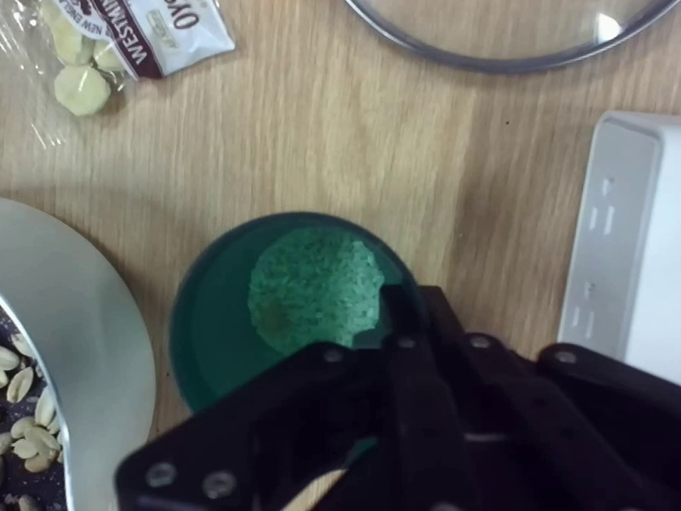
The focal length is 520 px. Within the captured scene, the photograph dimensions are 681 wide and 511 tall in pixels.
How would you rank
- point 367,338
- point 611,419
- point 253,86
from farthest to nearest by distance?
point 253,86, point 367,338, point 611,419

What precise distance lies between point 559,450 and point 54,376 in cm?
14.2

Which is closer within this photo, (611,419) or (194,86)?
(611,419)

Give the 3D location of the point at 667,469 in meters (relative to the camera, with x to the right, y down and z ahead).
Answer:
(0.064, 0.042, 0.104)

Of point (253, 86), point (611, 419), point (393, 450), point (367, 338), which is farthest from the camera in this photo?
point (253, 86)

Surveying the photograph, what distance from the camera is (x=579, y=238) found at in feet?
0.721

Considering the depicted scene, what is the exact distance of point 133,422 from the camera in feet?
0.691

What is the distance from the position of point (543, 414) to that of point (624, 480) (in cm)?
1.9

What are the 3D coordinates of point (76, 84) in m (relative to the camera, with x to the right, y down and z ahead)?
(-0.110, -0.071, 0.214)

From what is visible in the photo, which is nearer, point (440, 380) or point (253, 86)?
point (440, 380)

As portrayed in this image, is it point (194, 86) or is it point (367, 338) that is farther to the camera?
point (194, 86)

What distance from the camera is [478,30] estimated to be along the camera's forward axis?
0.701ft

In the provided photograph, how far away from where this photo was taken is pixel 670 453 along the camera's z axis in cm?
10.4

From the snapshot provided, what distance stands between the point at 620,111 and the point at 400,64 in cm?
8.6

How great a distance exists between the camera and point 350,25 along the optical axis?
216mm

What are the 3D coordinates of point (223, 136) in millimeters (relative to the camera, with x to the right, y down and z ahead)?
(-50, -51, 223)

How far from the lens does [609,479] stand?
3.00 inches

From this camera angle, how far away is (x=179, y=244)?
23.1 cm

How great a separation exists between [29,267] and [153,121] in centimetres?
8.5

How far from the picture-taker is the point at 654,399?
10.6 cm

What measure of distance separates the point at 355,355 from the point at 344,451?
23 millimetres

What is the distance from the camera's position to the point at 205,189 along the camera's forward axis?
8.92 inches

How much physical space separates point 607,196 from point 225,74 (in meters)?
0.159
